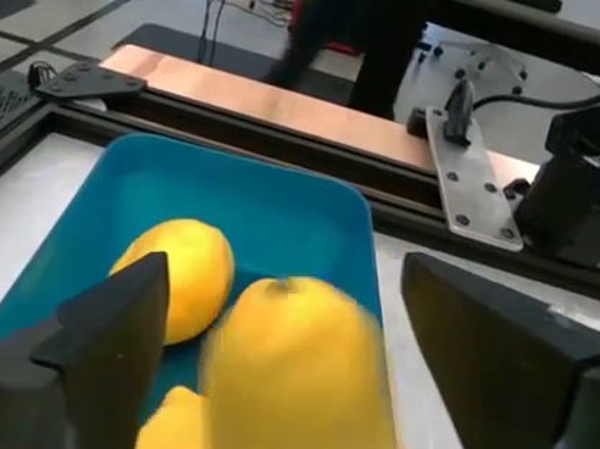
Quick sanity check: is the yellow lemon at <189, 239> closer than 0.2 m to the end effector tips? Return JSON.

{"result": true}

